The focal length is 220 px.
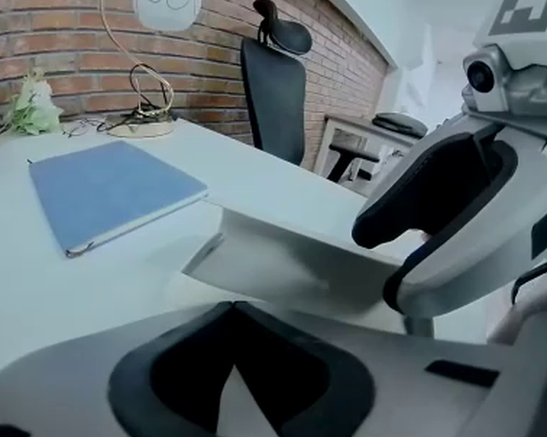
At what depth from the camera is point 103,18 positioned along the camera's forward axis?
0.24 metres

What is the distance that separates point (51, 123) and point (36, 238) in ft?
1.30

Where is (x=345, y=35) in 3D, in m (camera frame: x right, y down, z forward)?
(0.563, -1.276, 1.245)

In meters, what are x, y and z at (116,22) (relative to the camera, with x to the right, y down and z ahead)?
(-0.416, -0.547, 0.365)

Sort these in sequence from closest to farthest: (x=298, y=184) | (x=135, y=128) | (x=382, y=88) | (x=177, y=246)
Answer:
1. (x=177, y=246)
2. (x=298, y=184)
3. (x=135, y=128)
4. (x=382, y=88)

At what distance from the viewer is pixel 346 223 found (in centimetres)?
25.4

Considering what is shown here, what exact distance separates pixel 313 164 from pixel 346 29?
1053mm

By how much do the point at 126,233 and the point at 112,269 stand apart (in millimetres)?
40

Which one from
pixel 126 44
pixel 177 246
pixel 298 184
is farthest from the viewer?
pixel 126 44

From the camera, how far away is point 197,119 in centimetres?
75.5

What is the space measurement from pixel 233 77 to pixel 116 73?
1.555 feet

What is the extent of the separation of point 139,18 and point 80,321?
0.49m

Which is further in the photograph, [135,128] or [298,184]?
[135,128]

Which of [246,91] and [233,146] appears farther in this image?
[246,91]

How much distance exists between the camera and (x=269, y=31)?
594mm

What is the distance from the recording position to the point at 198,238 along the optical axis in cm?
17.8

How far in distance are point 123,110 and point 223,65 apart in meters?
0.43

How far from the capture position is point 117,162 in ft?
0.77

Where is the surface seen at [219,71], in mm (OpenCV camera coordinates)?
(-196, -572, 717)

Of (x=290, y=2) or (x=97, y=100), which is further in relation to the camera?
(x=290, y=2)

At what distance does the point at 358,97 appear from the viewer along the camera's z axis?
188.1 centimetres

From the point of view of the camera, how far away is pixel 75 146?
0.27 meters

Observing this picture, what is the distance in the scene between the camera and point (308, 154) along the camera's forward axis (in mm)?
1610
